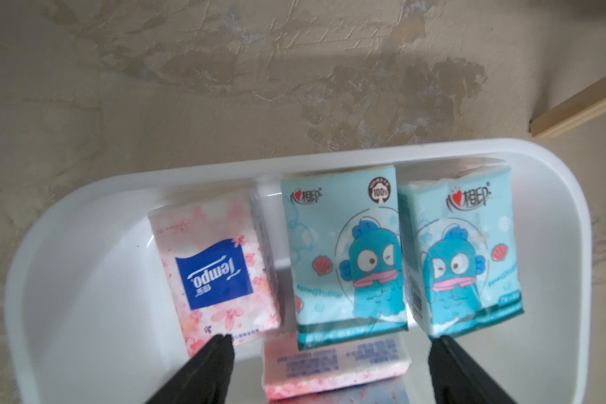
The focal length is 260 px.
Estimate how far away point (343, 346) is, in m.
0.13
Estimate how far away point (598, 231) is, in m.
0.20
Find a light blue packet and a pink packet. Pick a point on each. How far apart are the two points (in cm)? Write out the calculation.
Light blue packet: at (456, 215), depth ≈ 11.4 cm
Pink packet: at (209, 236), depth ≈ 12.5 cm
Offset across the image ≈ 11.5 cm
Depth offset = 12.5 - 11.4 = 1.1 cm
Total distance = sqrt(offset across the image^2 + depth offset^2) = sqrt(11.5^2 + 1.1^2) = 11.6 cm
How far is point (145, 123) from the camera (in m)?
0.14
